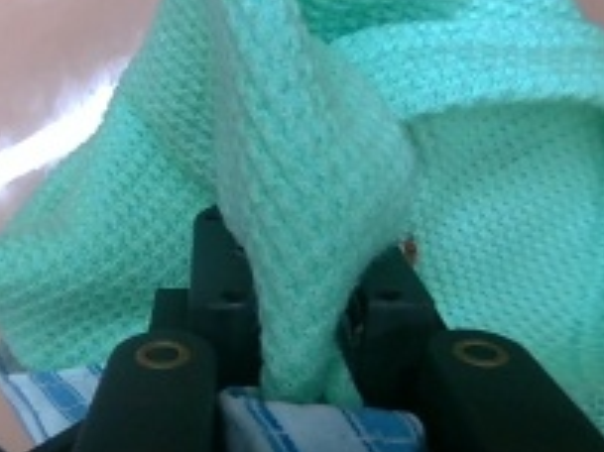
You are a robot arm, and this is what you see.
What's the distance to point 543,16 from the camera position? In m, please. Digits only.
0.114
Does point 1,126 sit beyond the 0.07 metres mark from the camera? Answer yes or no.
yes
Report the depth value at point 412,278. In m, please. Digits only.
0.094
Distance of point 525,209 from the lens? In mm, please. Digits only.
121
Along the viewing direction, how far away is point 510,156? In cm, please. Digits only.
11.9
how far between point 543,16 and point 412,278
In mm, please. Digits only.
53
